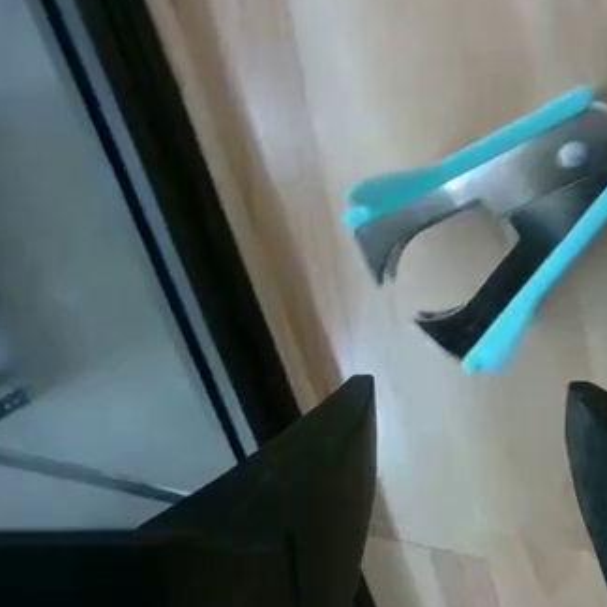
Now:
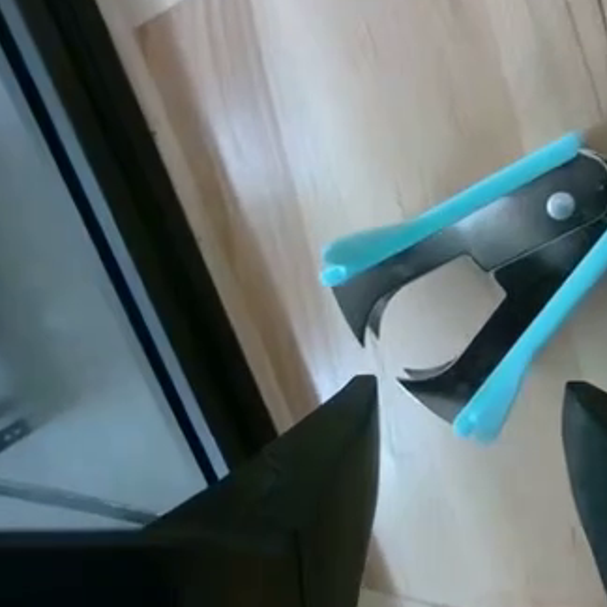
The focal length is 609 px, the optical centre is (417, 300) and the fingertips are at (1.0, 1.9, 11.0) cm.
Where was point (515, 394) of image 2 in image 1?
[519, 336]
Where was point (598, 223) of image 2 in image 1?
out of view
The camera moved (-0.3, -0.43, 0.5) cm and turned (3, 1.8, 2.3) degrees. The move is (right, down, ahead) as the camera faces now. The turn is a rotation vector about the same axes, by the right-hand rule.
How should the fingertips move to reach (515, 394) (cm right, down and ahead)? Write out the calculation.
Match in image 1: (519, 336)
Lens distortion: small
With the camera's turn undone = (519, 336) rotated by (-3, -1.8, -2.3) degrees = (502, 364)
Disparity in y = 364 − 394 = -30 px
Pixels from centre = 364 − 300 = 64 px
Depth = (focal length × move down − pixels from centre × move ahead) / disparity = (609 × (-0.43) − 64 × 0.5) / (-30) = (-261.87 − 32) / (-30) = -293.87 / (-30) = 9.8 cm
Right of the camera = (x − centre x) × depth / focal length = (515 − 417) × 9.8 / 609 = 1.6 cm
Down from the camera = (y − centre y) × depth / focal length = (394 − 300) × 9.8 / 609 = 1.5 cm
Offset = (right, down, depth) − fingertips = (1.6, 1.5, 9.8) − (1.0, 1.9, 11.0) = (0.6, -0.4, -1.2) cm
Is that point where the fingertips would close? yes
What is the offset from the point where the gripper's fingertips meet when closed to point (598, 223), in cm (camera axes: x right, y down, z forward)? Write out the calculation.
Match in image 1: out of view, so can't triangulate
Estimated depth ≈ 10.1 cm
Right of the camera = (x − centre x) × depth / focal length = (598 − 417) × 10.1 / 609 = 3.0 cm
Down from the camera = (y − centre y) × depth / focal length = (223 − 300) × 10.1 / 609 = -1.3 cm
Offset = (right, down, depth) − fingertips = (3.0, -1.3, 10.1) − (1.0, 1.9, 11.0) = (2.0, -3.2, -0.9) cm
Is that point where the fingertips would close? no
